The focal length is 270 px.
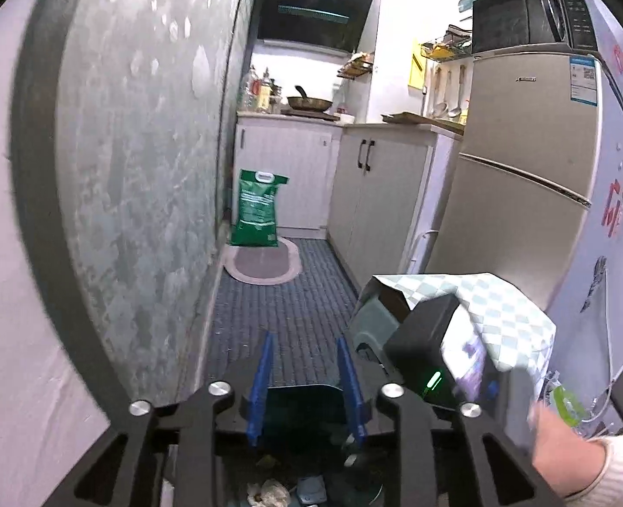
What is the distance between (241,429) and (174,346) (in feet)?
1.776

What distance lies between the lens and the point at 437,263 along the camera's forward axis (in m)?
0.719

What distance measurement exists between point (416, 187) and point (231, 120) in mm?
1087

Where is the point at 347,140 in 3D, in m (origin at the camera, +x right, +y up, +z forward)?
(0.196, 0.605, 1.338)

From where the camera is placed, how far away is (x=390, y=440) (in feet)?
0.205

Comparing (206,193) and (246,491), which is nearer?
(246,491)

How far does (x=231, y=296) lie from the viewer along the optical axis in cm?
103.0

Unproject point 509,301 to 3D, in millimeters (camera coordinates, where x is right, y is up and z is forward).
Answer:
(357, -79, 380)

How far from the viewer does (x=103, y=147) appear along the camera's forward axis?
7.88 inches

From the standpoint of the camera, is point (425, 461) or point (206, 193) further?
point (206, 193)

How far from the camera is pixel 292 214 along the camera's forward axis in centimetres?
159.7

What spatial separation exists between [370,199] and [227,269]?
710 mm

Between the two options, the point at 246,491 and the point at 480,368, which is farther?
the point at 246,491

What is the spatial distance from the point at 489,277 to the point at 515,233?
0.110 m

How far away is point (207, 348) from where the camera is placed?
74.3cm

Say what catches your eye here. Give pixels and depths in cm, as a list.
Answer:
- small blue-grey packet (311,488): 40.4 cm
- grey-green stool (371,326): 38.5 cm
- crumpled tissue (269,497): 36.9 cm
- green bag (258,208): 142.1 cm
- oval mat (262,267): 127.1 cm
- checked cloth (506,317): 33.6 cm

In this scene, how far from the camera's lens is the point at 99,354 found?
0.196m

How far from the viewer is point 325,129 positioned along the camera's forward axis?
139.2 centimetres
